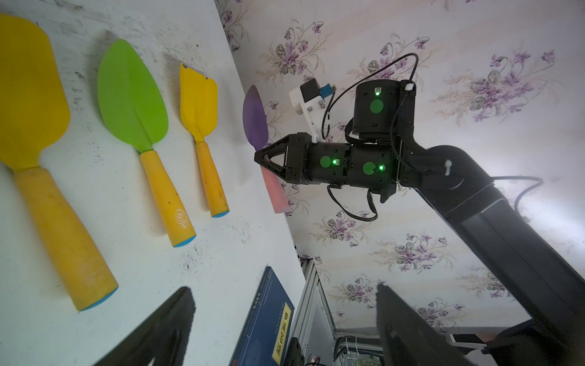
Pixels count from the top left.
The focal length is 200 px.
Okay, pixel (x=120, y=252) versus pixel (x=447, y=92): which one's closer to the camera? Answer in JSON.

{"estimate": "pixel (x=120, y=252)"}

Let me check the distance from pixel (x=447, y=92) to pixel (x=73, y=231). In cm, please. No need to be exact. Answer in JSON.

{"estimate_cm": 61}

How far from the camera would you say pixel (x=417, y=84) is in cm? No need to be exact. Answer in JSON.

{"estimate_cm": 44}

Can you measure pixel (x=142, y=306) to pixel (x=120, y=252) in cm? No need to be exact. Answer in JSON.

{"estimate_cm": 5}

